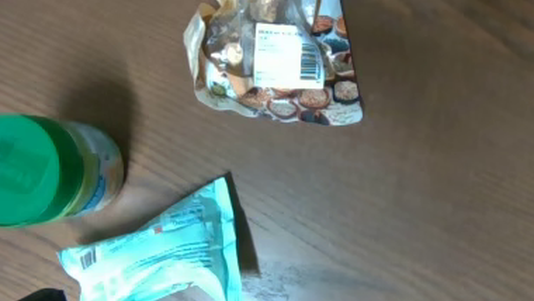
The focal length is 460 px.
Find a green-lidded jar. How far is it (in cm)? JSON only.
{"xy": [38, 163], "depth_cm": 25.6}
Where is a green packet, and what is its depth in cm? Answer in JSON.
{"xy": [145, 265], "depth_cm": 28.7}
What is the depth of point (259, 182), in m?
0.328
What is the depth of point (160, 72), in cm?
33.8
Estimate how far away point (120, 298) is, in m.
0.290
